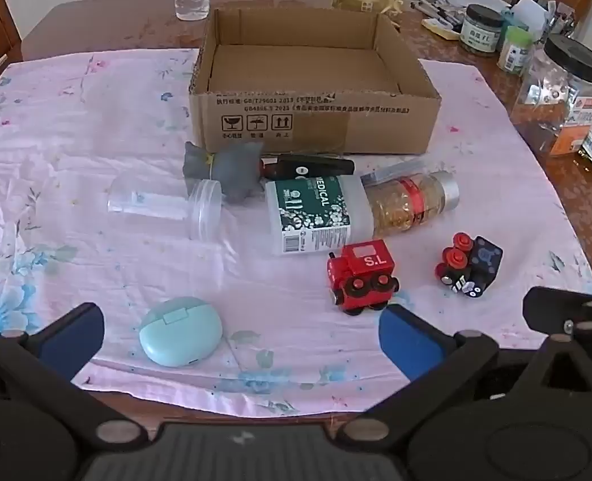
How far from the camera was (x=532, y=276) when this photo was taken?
1.187 feet

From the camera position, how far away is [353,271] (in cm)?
31.8

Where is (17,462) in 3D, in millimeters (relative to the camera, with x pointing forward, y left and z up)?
(45, 38, -33)

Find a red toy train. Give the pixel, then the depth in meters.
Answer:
(361,277), 0.318 meters

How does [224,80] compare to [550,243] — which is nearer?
[550,243]

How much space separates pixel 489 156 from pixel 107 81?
1.646 ft

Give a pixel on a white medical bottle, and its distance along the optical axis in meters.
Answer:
(312, 212), 0.333 meters

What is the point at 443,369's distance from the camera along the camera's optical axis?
3.19 inches

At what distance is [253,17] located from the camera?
0.531m

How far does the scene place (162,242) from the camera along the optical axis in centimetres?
35.1

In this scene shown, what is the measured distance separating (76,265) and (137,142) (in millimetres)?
167

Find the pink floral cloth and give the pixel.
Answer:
(49, 144)

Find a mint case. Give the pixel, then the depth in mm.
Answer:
(179, 331), 281 mm

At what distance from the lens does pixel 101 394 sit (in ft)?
0.859

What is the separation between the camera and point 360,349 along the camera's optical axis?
30.7 centimetres

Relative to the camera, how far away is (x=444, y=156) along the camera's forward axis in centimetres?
45.8

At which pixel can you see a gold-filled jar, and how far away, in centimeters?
[412,198], 35.2 centimeters

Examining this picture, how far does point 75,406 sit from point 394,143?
0.414 m

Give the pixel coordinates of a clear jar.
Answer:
(162, 203)

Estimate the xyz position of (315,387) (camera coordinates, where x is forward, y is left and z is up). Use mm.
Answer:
(285, -16, -103)

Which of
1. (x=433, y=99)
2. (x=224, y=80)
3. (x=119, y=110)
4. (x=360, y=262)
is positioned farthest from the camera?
(x=224, y=80)

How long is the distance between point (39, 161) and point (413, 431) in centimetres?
45.8
